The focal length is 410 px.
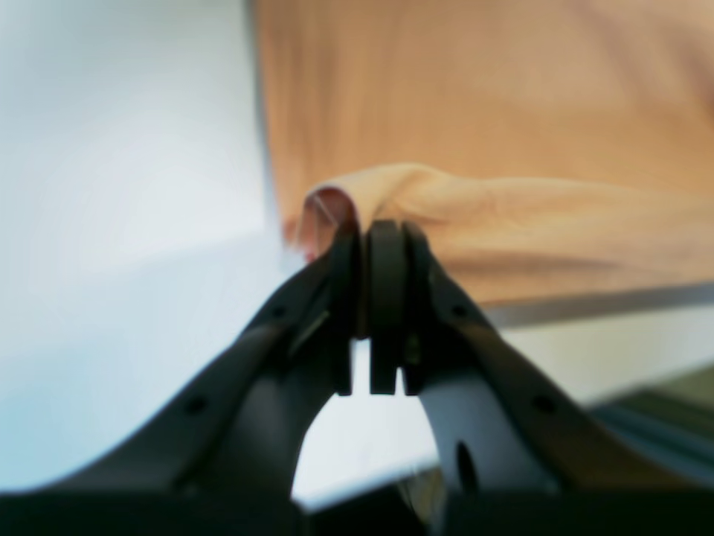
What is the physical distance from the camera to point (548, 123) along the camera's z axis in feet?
0.655

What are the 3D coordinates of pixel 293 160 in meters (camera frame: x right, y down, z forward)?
(-0.026, -0.044, 0.166)

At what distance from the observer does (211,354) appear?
0.159 meters

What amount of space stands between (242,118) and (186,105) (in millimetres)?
20

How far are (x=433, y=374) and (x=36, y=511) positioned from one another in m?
0.071

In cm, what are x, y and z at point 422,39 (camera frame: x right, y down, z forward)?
(3.1, -10.6, 18.7)

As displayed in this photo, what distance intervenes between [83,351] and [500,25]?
231 millimetres

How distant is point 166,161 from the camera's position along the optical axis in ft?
0.496

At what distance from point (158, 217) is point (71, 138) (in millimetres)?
37

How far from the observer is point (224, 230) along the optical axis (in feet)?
0.521

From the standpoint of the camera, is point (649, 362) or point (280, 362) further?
point (649, 362)

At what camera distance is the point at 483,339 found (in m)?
0.076

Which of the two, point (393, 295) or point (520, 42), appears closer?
point (393, 295)

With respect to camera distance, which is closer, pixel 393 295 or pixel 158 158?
pixel 393 295

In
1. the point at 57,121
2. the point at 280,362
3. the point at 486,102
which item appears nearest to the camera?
the point at 280,362

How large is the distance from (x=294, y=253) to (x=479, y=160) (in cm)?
9.8

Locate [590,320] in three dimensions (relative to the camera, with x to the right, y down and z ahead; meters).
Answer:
(0.127, 0.029, 0.214)

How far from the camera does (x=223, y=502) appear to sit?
0.040 m

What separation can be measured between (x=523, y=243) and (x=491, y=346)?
0.123 m

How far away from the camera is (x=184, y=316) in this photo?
0.512 feet

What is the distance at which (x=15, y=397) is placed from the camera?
5.57 inches

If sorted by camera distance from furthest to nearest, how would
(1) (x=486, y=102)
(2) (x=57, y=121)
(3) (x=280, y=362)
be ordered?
(1) (x=486, y=102) > (2) (x=57, y=121) > (3) (x=280, y=362)

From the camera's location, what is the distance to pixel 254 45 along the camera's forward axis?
0.524 feet
